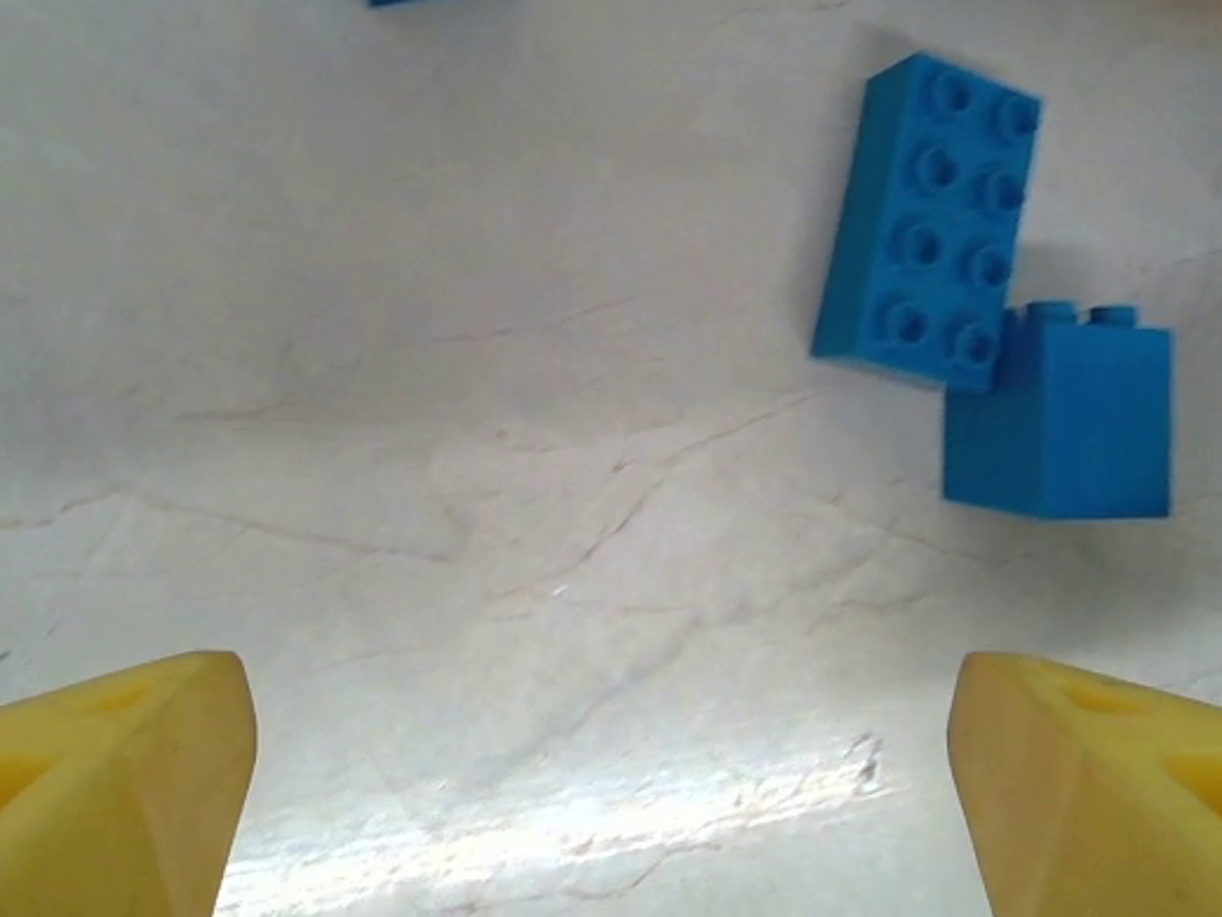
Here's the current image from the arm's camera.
What's your best estimate of how long the blue brick at 924,248 is (centimeters)? 6.2 centimetres
